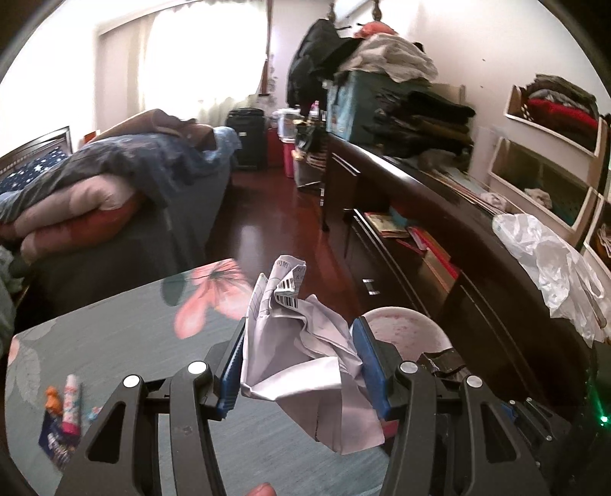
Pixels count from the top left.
how much further is the surface at [324, 148] than the surface at [111, 337] from the cam
[A] 71 cm
[B] 132 cm
[C] 38 cm
[D] 245 cm
B
Which is nearer to the camera, would you say: the surface at [262, 126] or the surface at [184, 389]?
[A] the surface at [184, 389]
[B] the surface at [262, 126]
A
Which sits further from the lens, the surface at [362, 158] or the surface at [265, 204]?
[A] the surface at [362, 158]
[B] the surface at [265, 204]
B
